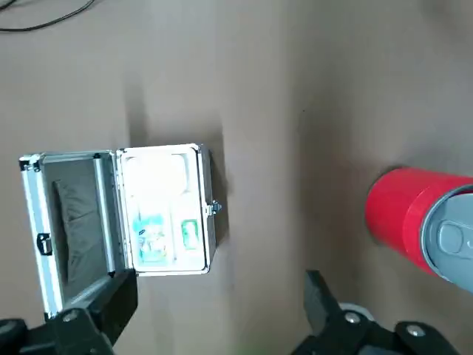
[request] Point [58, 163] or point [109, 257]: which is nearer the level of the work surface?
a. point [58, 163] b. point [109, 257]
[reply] b
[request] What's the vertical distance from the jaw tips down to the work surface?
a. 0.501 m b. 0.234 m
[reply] a
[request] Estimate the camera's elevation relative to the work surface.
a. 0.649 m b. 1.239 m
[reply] a
